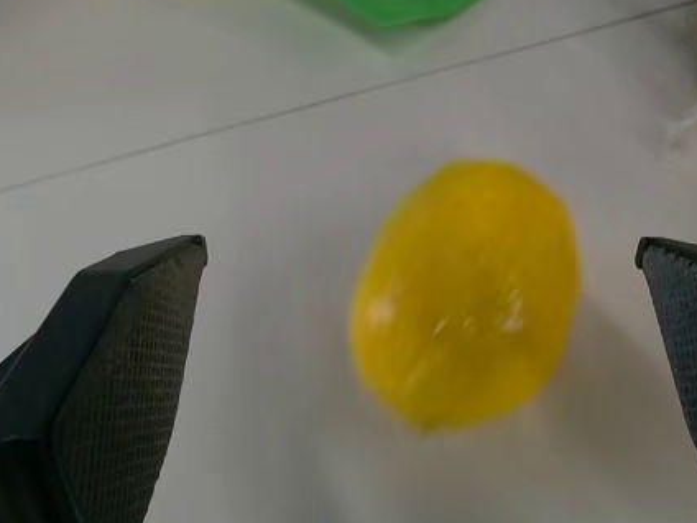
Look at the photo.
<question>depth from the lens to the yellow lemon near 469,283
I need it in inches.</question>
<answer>about 5.9 inches</answer>
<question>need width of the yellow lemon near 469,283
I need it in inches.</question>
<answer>about 2.1 inches</answer>
